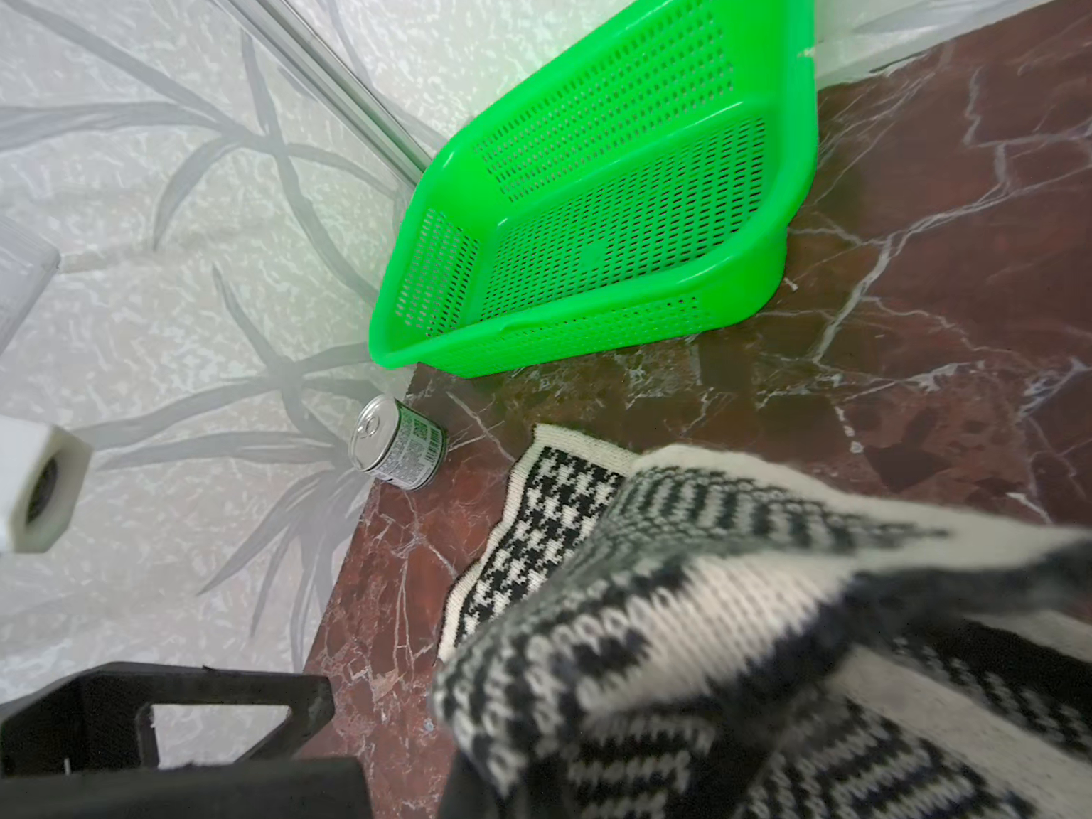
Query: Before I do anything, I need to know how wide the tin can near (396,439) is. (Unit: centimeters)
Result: About 9.4 centimeters across.
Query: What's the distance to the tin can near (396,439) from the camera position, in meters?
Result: I'd say 0.440 meters.
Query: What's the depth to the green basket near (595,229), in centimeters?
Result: Looks like 44.6 centimeters.
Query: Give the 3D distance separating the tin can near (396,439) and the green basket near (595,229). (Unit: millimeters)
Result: My estimate is 260 millimeters.
